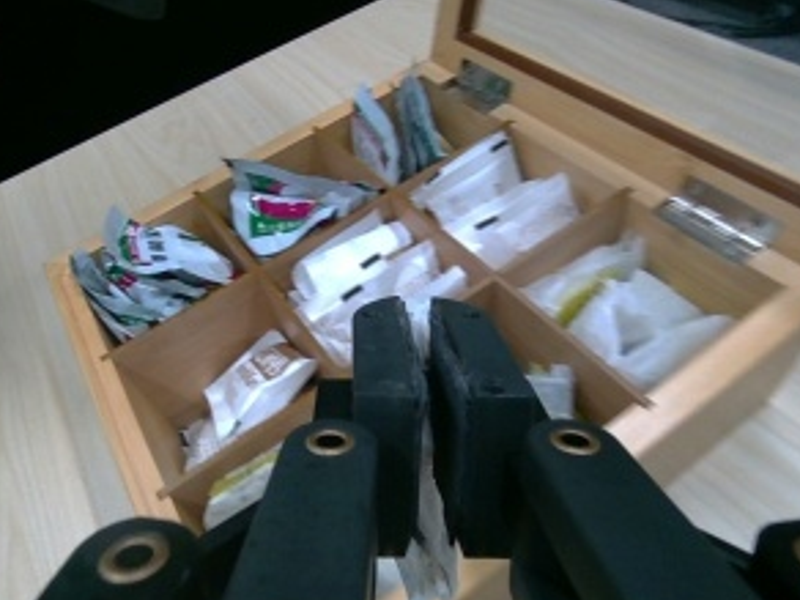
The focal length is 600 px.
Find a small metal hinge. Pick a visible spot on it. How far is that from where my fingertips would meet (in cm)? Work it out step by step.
Where the fingertips would meet: pixel (409, 351), depth ≈ 11.2 cm
Small metal hinge: pixel (705, 212), depth ≈ 22.4 cm
Forward = object depth - fingertip depth = 22.4 - 11.2 = 11.2 cm
Right of the fingertips ≈ 12.1 cm
Down from the fingertips ≈ -4.4 cm
Straight-line distance = sqrt(forward^2 + right^2 + down^2) = sqrt(11.2^2 + 12.1^2 + (-4.4)^2) = 17.1 cm
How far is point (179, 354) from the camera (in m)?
0.253
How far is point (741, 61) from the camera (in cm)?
39.7
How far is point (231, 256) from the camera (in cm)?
28.4
